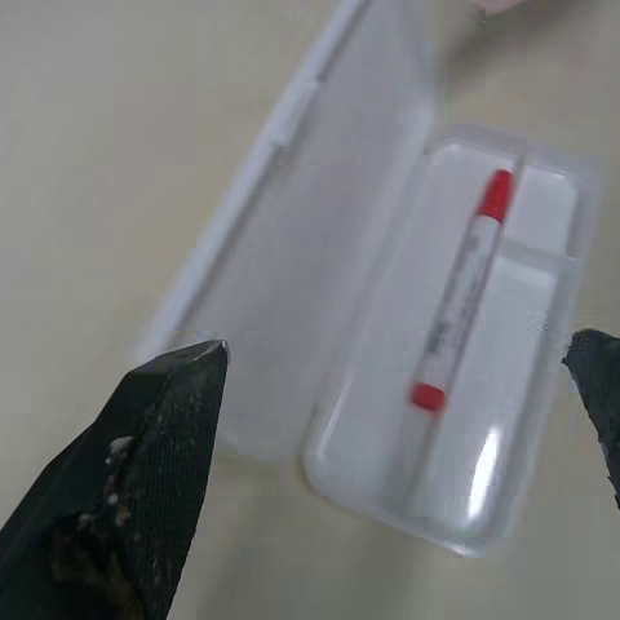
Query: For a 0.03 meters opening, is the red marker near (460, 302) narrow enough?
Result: yes
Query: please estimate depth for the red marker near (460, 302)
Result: 8.8 inches
